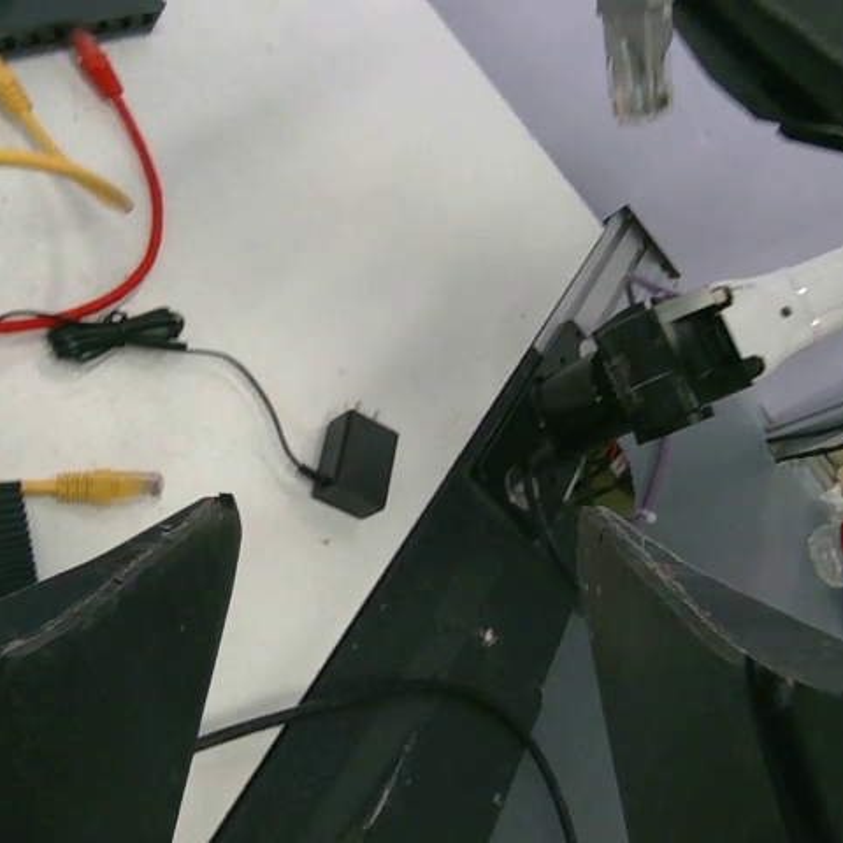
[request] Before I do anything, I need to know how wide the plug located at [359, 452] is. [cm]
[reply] 3.8 cm
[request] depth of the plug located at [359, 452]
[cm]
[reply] 41.3 cm
